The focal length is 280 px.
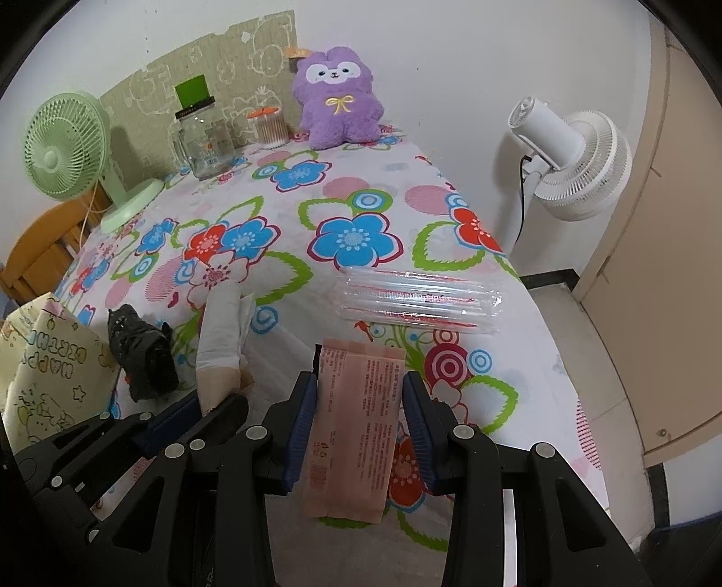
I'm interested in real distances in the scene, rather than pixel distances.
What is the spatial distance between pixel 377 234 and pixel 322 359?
0.497ft

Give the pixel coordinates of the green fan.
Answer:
(63,144)

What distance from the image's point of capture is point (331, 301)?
199 mm

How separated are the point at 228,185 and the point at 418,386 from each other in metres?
0.396

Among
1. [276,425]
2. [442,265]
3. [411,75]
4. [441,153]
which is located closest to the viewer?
[276,425]

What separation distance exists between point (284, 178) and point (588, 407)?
1.172 metres

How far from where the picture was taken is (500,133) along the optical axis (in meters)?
0.518

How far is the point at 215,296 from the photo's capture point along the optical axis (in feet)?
0.551

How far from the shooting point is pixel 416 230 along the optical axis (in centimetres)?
23.9

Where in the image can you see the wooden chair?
(43, 252)

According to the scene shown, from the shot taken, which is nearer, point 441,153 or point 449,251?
point 449,251

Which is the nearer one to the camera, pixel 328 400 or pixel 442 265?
pixel 328 400

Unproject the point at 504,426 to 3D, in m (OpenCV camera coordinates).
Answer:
(0.083, 0.067, 0.132)

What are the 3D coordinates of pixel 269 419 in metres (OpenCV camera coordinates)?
(-0.030, 0.037, 0.085)

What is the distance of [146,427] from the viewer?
0.310 ft

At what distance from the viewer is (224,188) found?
0.350 meters

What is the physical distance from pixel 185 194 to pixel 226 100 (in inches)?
8.96

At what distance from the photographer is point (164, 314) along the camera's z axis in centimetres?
21.1

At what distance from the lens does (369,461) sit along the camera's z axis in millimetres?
112
